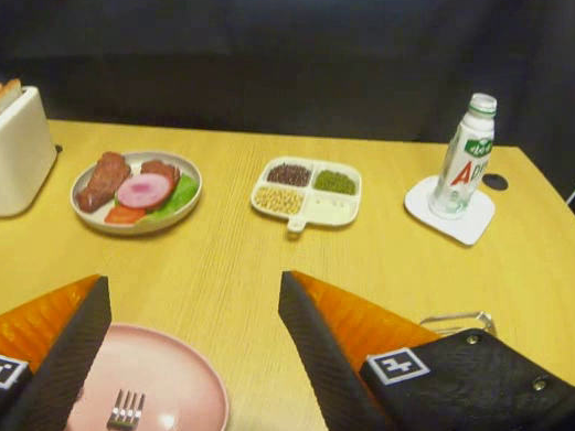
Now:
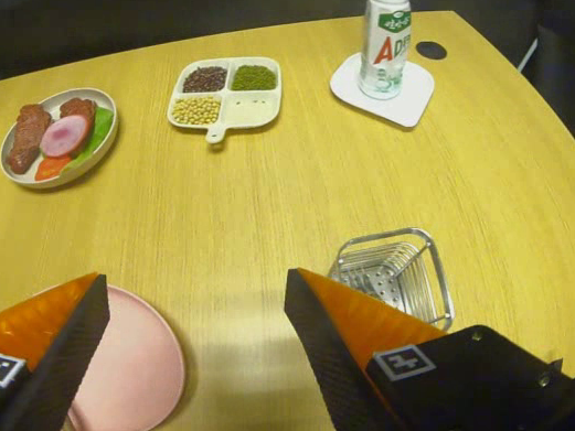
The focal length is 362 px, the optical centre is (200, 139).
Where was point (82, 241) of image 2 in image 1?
[139, 290]
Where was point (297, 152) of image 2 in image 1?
[367, 253]
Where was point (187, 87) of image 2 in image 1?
[272, 177]
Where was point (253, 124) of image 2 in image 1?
[330, 222]
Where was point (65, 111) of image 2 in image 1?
[147, 169]
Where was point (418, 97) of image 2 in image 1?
[479, 221]
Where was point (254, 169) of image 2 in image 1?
[325, 262]
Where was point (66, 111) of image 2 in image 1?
[148, 169]
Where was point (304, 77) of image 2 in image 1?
[381, 191]
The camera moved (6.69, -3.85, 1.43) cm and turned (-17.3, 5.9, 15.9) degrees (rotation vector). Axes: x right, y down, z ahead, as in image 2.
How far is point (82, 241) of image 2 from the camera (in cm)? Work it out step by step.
Same point in image 1: (139, 290)
Lens distortion: too large to triangulate
Estimated depth: about 38.2 cm
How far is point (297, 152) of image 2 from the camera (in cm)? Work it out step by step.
Same point in image 1: (367, 253)
Lens distortion: too large to triangulate
Estimated depth: about 42.2 cm
